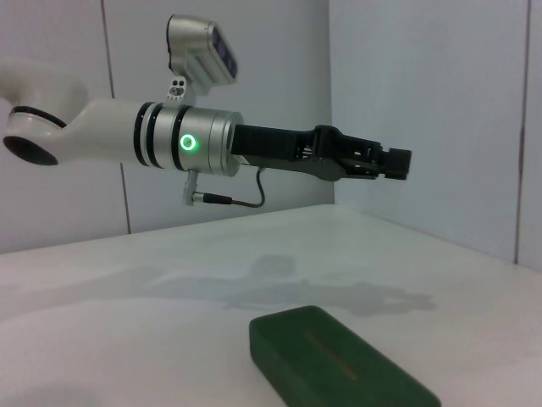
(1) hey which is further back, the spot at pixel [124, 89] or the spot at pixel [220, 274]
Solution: spot at pixel [124, 89]
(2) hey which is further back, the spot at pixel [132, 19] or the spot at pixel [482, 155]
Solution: spot at pixel [132, 19]
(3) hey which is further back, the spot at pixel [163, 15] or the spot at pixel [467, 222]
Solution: spot at pixel [163, 15]
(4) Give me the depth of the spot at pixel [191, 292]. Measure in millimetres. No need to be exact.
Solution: 611
